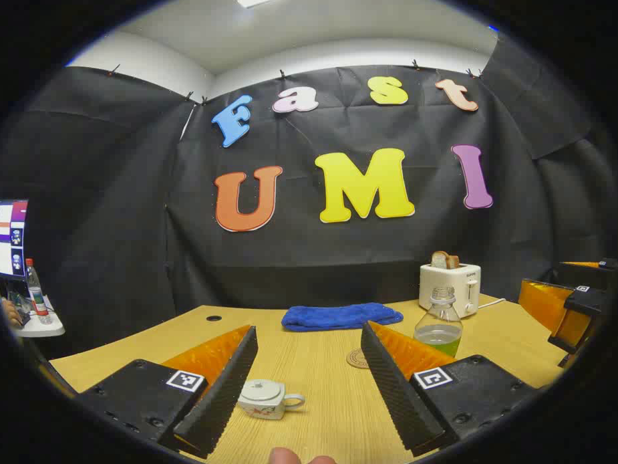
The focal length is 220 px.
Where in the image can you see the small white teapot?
[266,398]

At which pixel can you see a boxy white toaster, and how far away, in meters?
(453, 280), 0.427 meters

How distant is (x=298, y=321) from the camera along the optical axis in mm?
539

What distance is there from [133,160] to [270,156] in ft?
2.208

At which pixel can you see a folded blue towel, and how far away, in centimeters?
[341, 316], 56.4 centimeters

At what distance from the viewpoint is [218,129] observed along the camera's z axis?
35.86 inches

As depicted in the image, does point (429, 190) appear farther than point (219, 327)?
Yes

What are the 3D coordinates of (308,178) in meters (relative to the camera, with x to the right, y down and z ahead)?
(-0.002, -0.227, 0.779)

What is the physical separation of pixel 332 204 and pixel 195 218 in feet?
1.947

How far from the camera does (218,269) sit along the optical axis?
796mm

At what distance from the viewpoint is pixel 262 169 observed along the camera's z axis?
2.726 ft

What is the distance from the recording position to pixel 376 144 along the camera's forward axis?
28.82 inches

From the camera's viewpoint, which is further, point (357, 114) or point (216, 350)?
point (357, 114)

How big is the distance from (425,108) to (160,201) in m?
1.305

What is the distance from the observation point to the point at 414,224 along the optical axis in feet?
2.219

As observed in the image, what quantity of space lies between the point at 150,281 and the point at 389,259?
3.222ft

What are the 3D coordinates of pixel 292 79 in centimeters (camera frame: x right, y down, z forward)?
(-8.5, -94.8, 87.9)

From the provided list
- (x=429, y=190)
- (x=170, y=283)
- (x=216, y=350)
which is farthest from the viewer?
(x=170, y=283)

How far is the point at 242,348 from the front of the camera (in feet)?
0.334

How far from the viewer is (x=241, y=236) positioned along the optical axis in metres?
0.800
